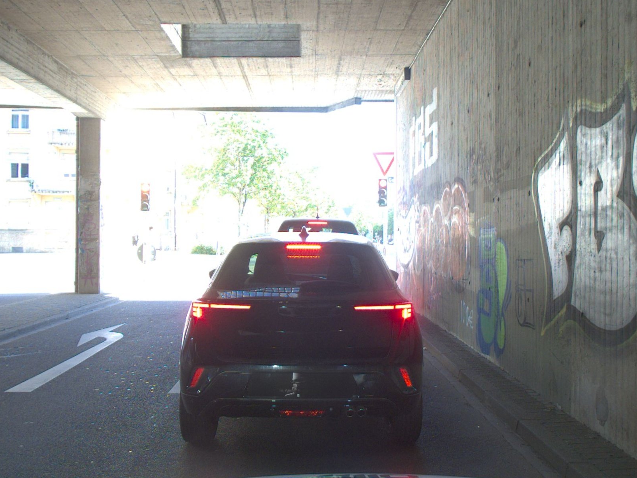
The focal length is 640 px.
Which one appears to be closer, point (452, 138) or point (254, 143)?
point (452, 138)

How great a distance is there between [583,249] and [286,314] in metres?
2.53

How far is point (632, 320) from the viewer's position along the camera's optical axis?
4.38 meters

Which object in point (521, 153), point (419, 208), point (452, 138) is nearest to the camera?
point (521, 153)

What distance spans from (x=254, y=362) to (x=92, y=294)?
12085mm

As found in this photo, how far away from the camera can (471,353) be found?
7.98 metres

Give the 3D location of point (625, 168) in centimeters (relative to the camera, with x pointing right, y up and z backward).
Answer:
(215, 47, -445)

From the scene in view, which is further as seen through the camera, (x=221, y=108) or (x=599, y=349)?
(x=221, y=108)

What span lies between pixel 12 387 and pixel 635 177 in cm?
591

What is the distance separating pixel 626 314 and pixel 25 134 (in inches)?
1952

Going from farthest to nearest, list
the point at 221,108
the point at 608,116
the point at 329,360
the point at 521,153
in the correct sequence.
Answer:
the point at 221,108, the point at 521,153, the point at 608,116, the point at 329,360

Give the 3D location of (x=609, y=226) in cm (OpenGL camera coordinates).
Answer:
(213, 8, -465)

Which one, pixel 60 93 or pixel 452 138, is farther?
pixel 60 93

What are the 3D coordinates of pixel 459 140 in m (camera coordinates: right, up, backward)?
(2.05, 1.36, -9.28)

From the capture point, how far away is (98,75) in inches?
543

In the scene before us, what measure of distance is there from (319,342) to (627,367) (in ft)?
7.05

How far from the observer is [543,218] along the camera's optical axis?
603cm

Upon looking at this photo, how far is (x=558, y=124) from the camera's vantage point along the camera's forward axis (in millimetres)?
5666

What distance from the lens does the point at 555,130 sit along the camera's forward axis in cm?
568

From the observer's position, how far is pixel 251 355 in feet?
13.8

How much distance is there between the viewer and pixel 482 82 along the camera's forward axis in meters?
8.05

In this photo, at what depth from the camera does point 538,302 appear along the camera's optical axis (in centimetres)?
619

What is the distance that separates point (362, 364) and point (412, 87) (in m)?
10.1
